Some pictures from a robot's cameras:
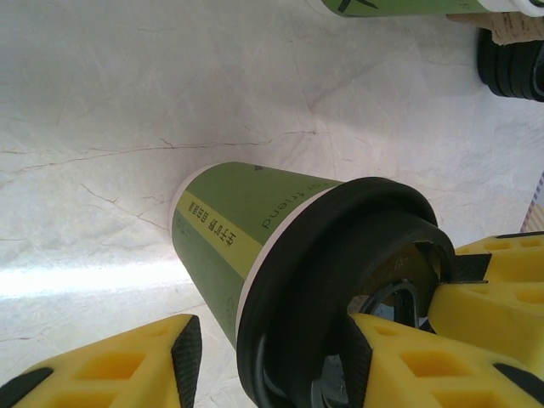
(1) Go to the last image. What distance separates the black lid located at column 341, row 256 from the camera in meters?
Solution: 0.087 metres.
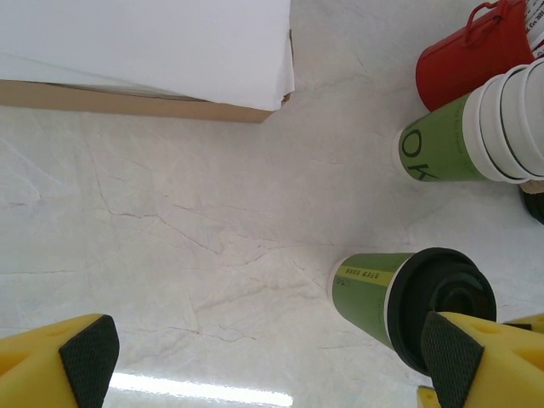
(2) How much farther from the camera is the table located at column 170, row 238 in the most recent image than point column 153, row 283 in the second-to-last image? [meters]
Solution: 0.087 metres.
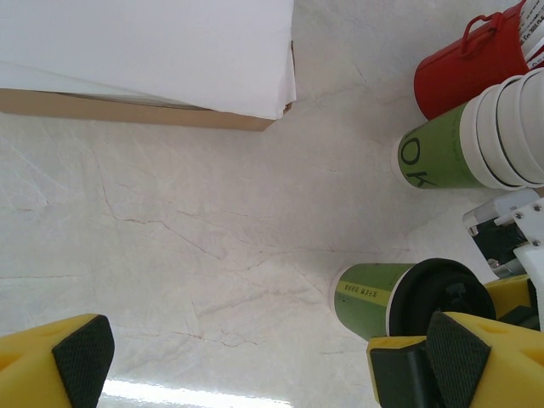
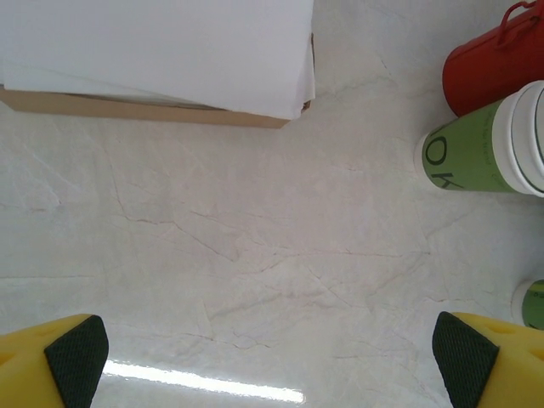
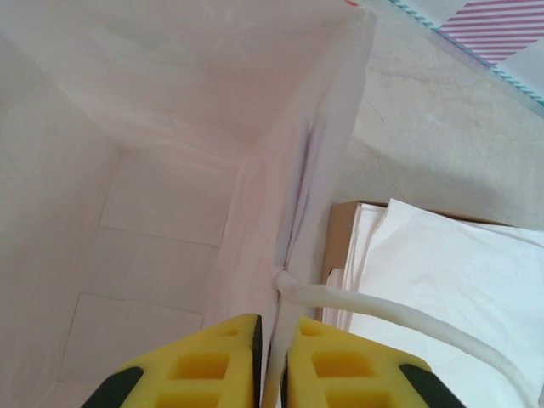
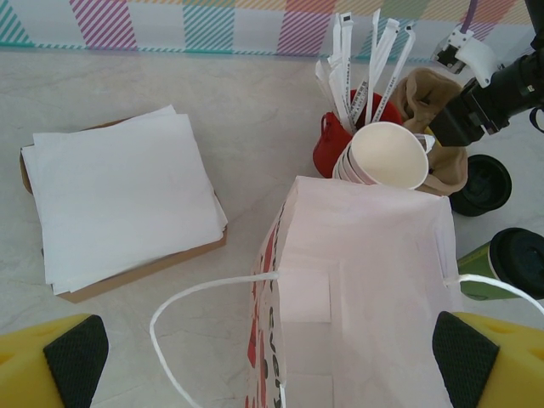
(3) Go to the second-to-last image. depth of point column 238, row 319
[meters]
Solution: 0.084 metres.
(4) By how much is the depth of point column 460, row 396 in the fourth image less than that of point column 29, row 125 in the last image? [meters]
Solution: 0.420 metres.
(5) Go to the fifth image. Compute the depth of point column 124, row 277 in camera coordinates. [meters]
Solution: 0.287 metres.
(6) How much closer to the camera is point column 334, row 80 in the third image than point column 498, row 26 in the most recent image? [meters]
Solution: 0.325 metres.
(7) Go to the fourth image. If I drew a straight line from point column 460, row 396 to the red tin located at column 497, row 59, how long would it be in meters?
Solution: 0.324 metres.
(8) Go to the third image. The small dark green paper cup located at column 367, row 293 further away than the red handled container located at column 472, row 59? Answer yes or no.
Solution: No.
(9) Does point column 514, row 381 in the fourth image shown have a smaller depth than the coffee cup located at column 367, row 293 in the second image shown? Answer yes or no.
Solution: Yes.
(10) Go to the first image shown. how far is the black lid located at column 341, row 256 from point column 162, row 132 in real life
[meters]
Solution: 0.116 metres.
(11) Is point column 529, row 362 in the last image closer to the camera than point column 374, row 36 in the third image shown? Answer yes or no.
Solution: Yes.
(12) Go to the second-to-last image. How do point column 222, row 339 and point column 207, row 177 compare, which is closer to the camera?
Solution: Point column 222, row 339.
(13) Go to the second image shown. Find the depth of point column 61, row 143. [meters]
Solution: 0.248 metres.
